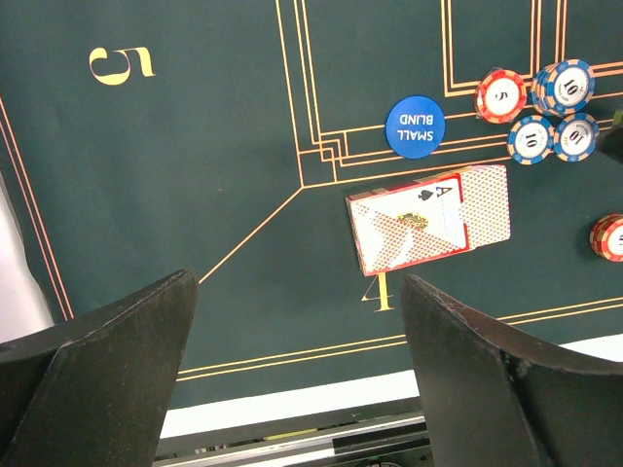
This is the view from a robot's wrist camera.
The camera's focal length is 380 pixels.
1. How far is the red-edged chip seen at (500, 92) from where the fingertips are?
About 0.253 meters from the red-edged chip seen at (500, 92).
